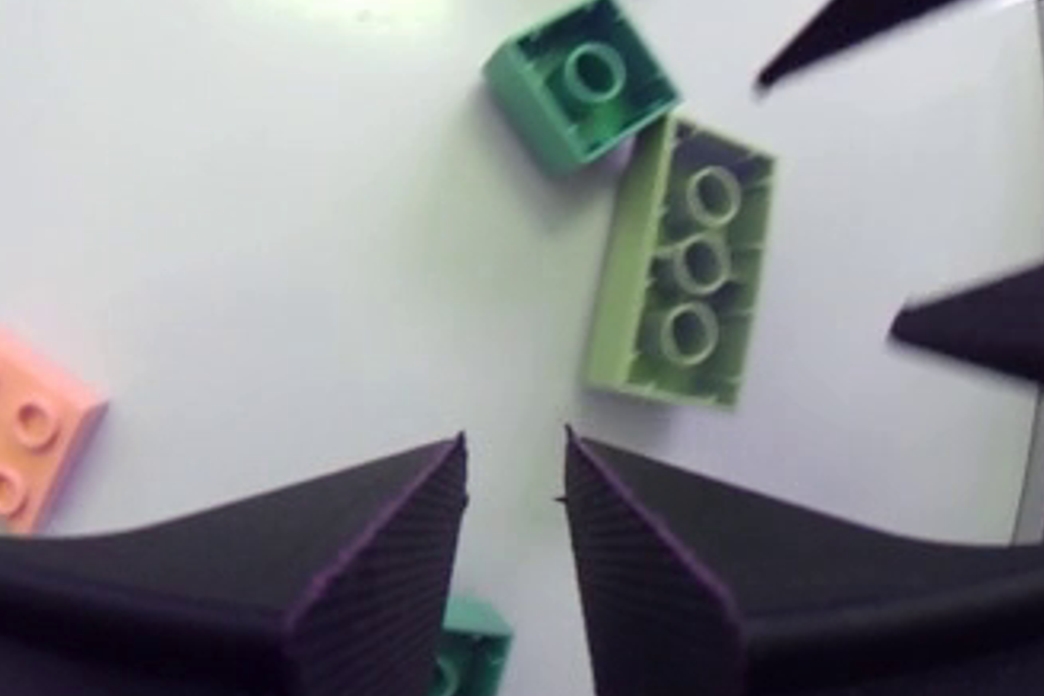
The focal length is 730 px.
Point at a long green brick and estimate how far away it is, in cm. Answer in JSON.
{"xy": [681, 279], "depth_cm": 15.3}
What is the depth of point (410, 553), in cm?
7.7
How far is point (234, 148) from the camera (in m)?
0.149
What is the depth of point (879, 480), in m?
0.195
